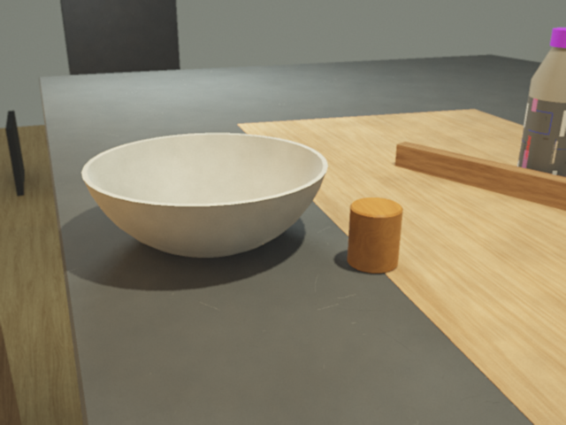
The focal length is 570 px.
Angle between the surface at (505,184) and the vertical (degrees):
0
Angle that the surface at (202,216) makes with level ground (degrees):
73
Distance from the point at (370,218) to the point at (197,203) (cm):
15.8
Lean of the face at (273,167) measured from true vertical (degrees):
29
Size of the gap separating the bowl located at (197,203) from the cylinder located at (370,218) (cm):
2.3
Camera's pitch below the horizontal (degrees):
22
